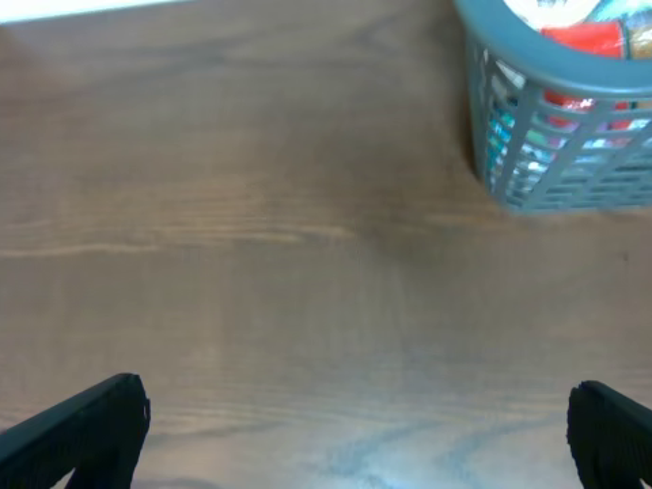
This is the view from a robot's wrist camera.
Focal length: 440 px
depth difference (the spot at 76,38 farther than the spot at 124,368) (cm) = 15
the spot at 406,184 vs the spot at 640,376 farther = spot at 406,184
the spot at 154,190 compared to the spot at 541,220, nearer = spot at 541,220
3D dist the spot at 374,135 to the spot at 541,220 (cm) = 20
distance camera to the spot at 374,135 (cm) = 49
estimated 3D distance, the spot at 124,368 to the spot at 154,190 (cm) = 20
